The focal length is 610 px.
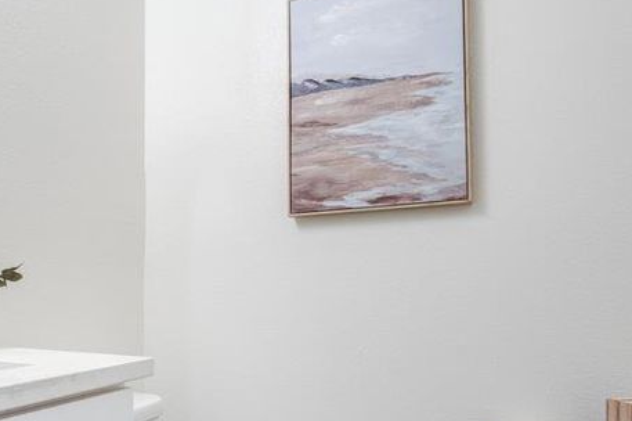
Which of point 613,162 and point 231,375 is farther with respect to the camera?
point 231,375

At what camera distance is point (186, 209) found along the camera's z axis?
5.97ft

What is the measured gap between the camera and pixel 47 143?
58.5 inches

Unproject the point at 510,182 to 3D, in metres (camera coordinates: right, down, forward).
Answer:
(0.42, -0.06, 1.50)

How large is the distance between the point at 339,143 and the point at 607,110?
0.57 m

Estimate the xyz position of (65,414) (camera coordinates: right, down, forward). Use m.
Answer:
(-0.35, 0.29, 0.79)

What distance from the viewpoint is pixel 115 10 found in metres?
1.80

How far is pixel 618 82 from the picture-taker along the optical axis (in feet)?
4.72

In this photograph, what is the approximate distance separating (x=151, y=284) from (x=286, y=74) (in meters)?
0.74

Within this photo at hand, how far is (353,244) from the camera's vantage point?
63.7 inches

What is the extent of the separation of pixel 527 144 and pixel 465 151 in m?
0.13

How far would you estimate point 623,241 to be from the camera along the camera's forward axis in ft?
4.59

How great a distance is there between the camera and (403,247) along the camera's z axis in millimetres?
1573

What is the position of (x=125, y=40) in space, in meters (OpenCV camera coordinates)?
(-0.58, -0.51, 1.84)

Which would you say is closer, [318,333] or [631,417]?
[631,417]

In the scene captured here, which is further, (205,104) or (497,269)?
(205,104)

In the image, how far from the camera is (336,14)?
1681mm

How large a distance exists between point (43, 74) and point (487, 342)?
4.12 ft

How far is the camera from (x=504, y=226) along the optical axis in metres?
1.49

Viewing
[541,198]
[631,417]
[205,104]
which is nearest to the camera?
[631,417]

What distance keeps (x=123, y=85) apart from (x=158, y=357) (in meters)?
0.84

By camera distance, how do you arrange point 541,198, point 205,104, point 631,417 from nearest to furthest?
point 631,417, point 541,198, point 205,104

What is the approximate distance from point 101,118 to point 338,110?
664 millimetres
